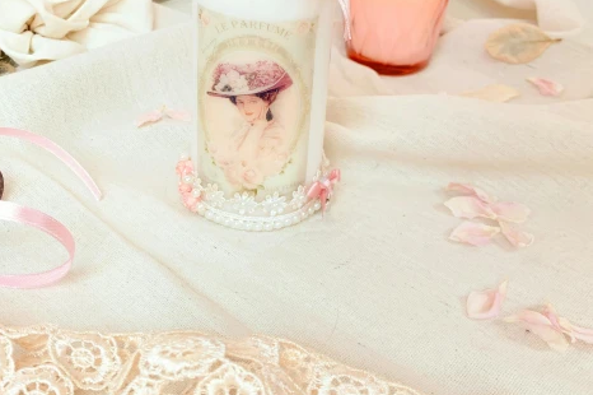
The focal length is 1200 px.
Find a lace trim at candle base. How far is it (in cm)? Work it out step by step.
Position in the image: (250, 204)
Edges: (181, 198), (328, 205)
Apparent size = √((328 − 181)² + (205 − 198)²) = 147 px
Real size ≈ 7.0 cm
Depth = focal length × real size / apparent size = 1200 × 7.0 / 147 = 57.1 cm
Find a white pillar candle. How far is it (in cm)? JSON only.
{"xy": [258, 70], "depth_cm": 53.9}
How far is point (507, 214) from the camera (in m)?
0.593
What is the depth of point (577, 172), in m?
0.622
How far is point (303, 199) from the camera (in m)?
0.576
